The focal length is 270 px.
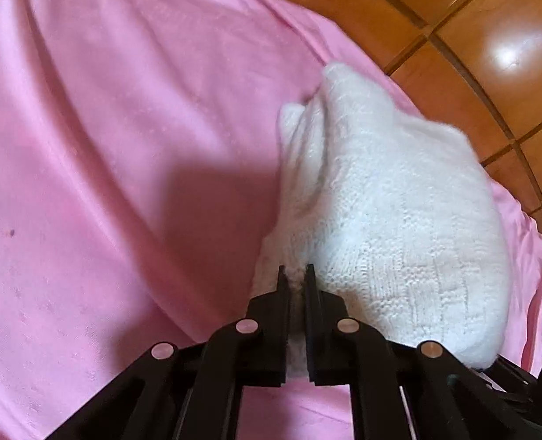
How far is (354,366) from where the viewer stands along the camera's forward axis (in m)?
0.063

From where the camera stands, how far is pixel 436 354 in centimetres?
5.9

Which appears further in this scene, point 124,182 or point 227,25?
point 227,25

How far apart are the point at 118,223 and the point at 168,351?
78mm

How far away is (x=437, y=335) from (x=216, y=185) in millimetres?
152

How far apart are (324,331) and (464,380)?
0.046m

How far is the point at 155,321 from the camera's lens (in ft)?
0.377

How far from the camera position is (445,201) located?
0.147 meters

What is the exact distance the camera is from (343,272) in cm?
11.8

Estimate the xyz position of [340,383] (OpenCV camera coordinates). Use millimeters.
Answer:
(19, 48, 67)

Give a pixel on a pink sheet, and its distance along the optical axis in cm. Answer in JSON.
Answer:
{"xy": [95, 134], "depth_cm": 13.3}

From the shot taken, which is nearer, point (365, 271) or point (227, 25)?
point (365, 271)

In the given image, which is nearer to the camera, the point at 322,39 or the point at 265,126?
the point at 265,126

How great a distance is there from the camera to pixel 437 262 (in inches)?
4.89

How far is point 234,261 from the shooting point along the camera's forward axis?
0.151 m

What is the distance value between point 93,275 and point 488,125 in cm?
72.3

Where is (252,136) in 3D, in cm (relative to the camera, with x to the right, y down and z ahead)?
(-1.4, -6.3, 19.8)

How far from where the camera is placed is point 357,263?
0.393ft
